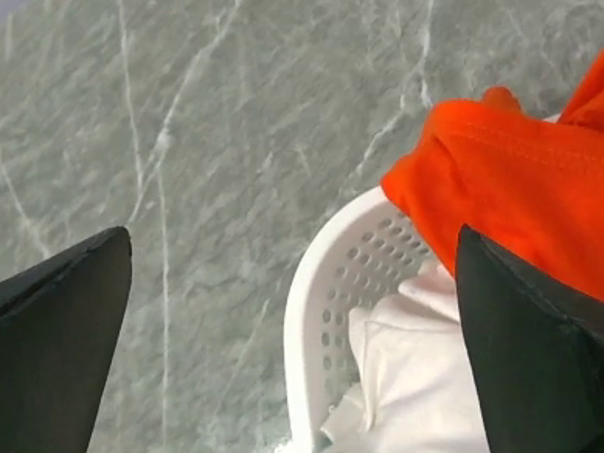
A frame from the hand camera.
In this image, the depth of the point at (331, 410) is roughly 29.9 cm.
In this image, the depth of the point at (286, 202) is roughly 42.8 cm.
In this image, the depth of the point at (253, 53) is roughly 47.5 cm.
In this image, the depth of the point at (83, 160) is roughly 52.8 cm.
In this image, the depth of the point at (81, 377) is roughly 12.2 cm.
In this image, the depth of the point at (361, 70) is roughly 42.8 cm.
